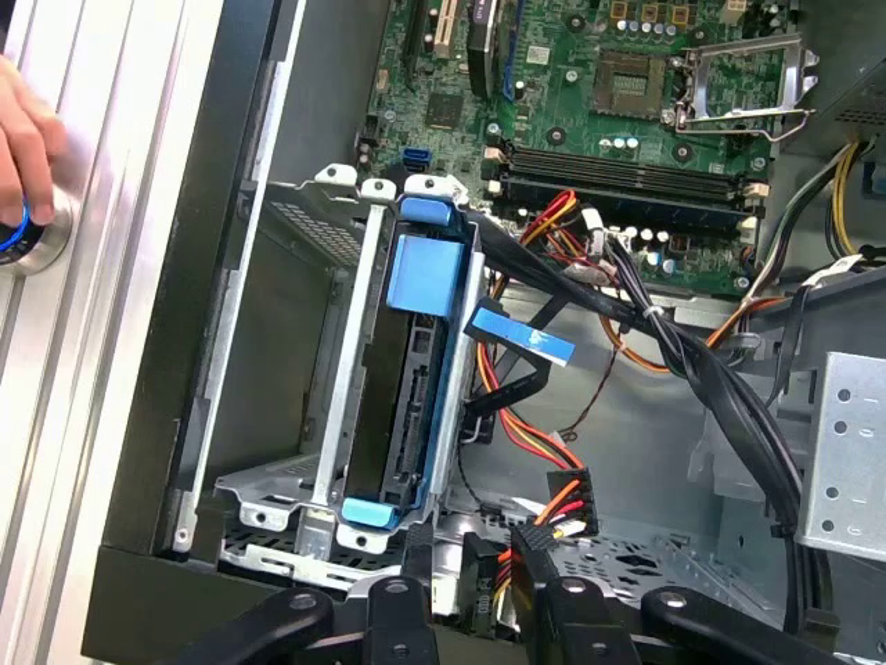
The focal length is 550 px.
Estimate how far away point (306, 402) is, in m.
0.34
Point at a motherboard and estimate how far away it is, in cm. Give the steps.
Location: (543, 100)
Edge pixels: (375, 82), (769, 152)
Size in pixels = √((769 - 375)² + (152 - 82)²) = 400 px
True size ≈ 24.0 cm
Distance = focal length × true size / size in pixels = 550 × 24.0 / 400 = 33.0 cm
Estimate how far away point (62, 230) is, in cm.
37.9
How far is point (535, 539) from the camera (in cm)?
14.4
